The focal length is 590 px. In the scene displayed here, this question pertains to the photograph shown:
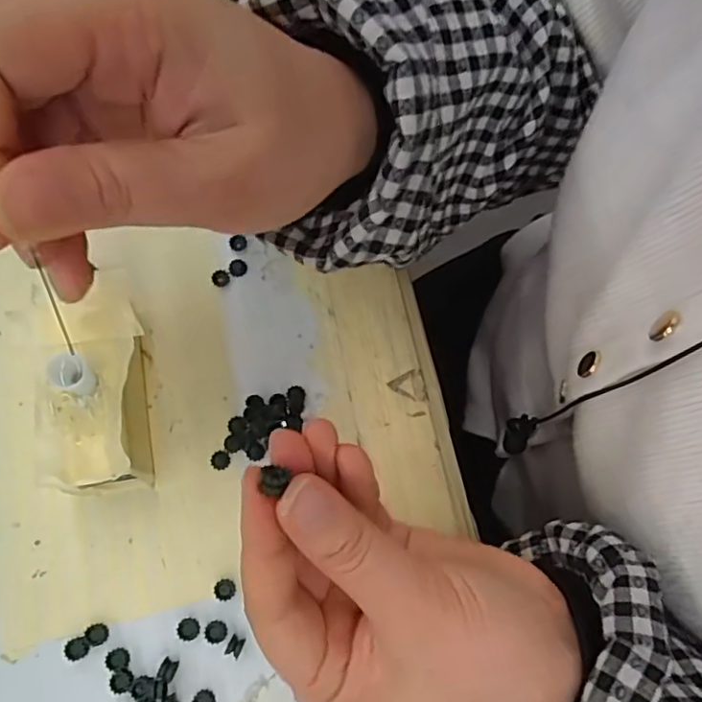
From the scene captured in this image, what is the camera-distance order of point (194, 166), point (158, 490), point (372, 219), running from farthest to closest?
point (158, 490), point (372, 219), point (194, 166)

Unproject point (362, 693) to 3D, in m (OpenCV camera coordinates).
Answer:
(0.003, 0.104, 0.169)

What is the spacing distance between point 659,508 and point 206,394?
0.183 metres

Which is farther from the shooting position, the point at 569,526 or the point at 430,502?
the point at 430,502

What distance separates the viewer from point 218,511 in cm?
24.4

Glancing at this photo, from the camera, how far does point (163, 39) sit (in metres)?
0.144

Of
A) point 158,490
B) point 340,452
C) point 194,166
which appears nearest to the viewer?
point 194,166

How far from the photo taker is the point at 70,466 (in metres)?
0.215

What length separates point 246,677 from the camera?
0.738 ft

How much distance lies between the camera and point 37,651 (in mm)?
223

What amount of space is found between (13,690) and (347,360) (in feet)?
0.641

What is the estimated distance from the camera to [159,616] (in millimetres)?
230

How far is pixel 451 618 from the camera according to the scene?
6.62 inches

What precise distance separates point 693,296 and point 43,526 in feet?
0.853

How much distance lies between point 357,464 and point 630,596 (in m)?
0.094

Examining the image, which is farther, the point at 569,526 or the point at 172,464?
the point at 172,464

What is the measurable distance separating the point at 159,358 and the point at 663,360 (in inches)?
7.80

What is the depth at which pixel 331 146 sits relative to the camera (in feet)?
0.599

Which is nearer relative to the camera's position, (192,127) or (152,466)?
(192,127)

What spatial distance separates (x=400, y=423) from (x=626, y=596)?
11.1cm

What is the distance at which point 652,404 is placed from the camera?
20.9 cm

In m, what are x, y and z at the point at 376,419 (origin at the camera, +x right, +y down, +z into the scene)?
(0.010, 0.032, 0.261)

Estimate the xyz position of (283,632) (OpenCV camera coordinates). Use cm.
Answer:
(-2.0, 8.3, 16.5)
